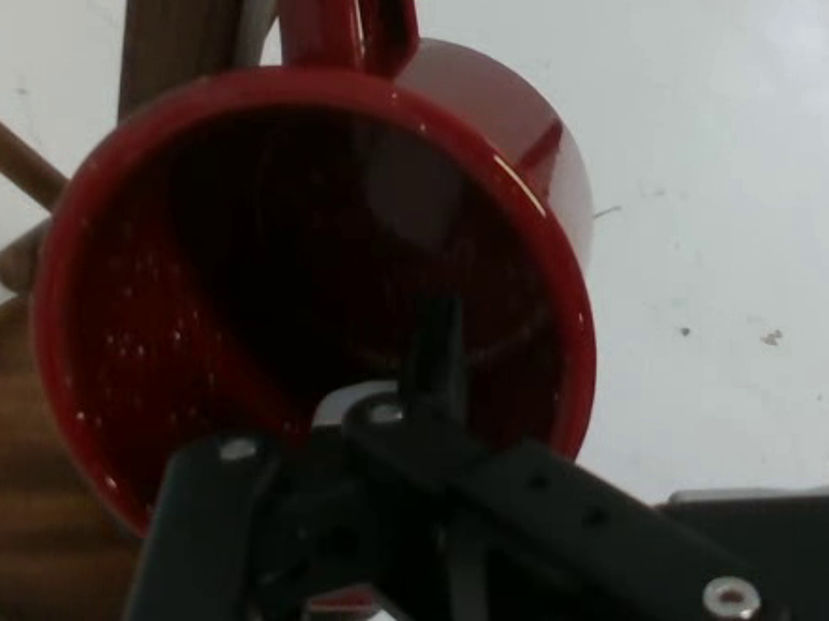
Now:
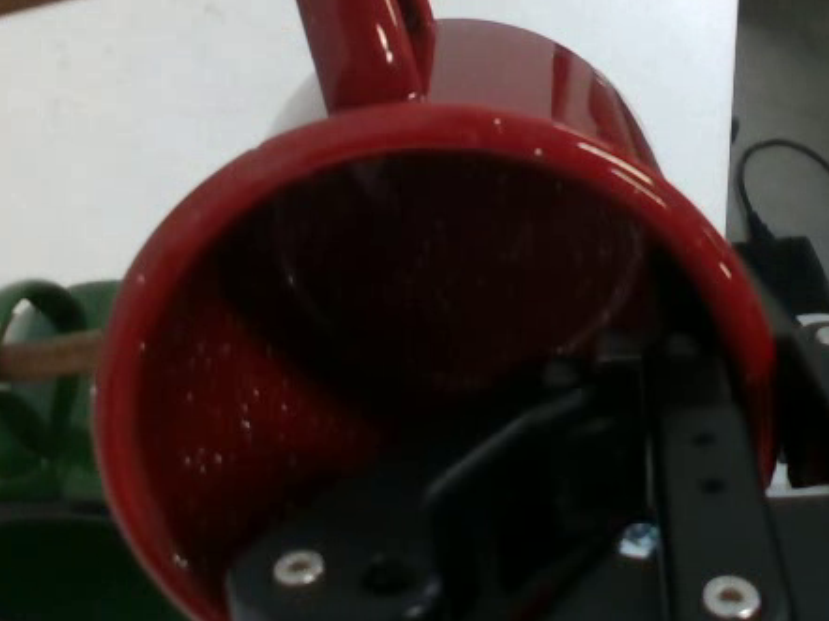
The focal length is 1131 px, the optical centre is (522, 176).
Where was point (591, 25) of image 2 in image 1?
[749, 131]
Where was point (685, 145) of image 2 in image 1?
[827, 262]
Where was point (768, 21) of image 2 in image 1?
out of view
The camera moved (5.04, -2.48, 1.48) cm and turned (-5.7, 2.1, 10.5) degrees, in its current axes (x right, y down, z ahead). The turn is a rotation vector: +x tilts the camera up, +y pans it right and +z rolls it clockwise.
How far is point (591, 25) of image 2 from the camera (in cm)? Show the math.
Match in image 1: (749, 131)
Lens distortion: small
Without the rotation = (749, 131) rotated by (5.7, -2.1, -10.5) degrees = (686, -18)
Parallax in x = 686 − 591 = 95 px
Pixels from centre = 686 − 522 = 164 px
Depth = (focal length × move right − pixels from centre × move ahead) / parallax = (1131 × 5.04 − 164 × 1.48) / 95 = (5700.24 − 242.72) / 95 = 5457.52 / 95 = 57.4 cm
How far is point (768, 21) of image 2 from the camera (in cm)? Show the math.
Match in image 1: out of view, so can't triangulate
Depth by eye ≈ 135.7 cm
